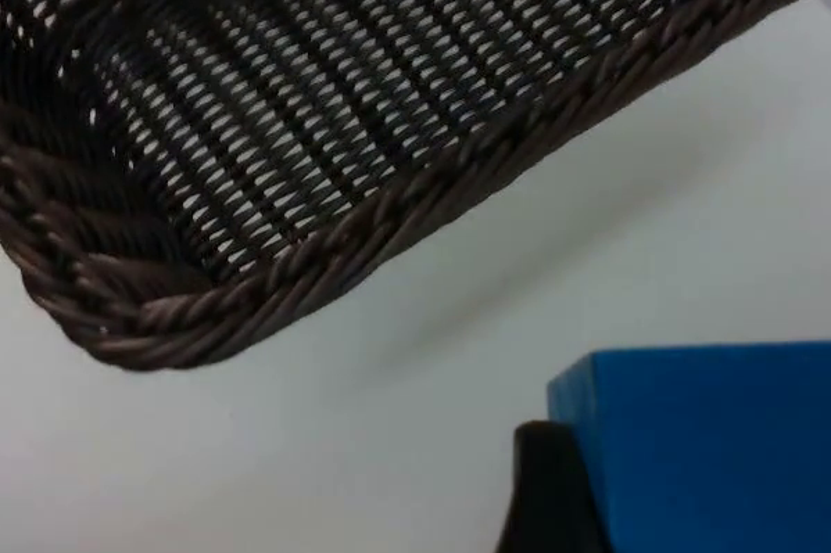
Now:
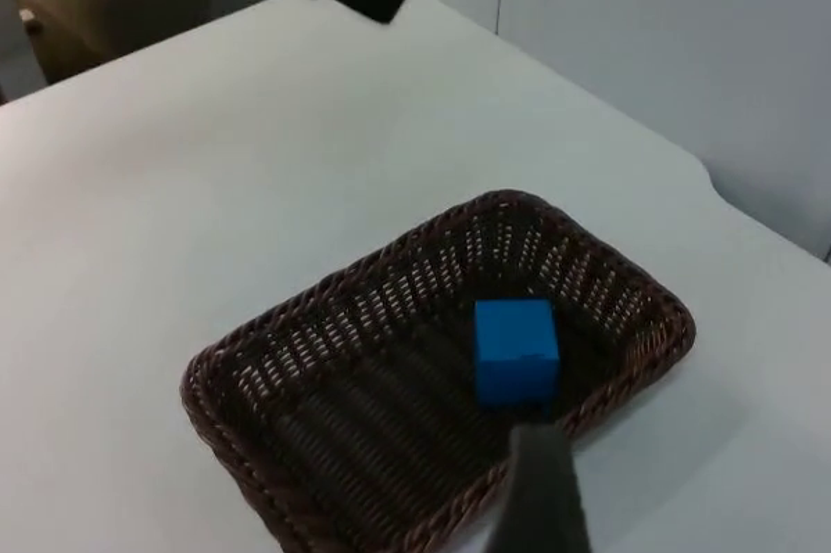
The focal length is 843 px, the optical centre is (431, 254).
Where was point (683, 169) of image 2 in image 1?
[828, 41]
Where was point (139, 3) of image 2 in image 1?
out of view
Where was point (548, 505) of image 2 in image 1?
on the gripper
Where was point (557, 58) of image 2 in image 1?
out of view
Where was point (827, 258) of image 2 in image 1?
out of view
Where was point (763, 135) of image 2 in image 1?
out of view
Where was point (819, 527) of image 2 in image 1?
out of view
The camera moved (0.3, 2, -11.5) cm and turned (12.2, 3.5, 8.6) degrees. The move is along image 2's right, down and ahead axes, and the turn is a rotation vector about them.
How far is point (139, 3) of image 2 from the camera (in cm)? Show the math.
Match in image 1: out of view, so can't triangulate
Depth by eye: about 151.0 cm
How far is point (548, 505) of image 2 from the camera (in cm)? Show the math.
Match in image 1: it moves with the camera, so can't triangulate
Depth by eye: about 9.1 cm
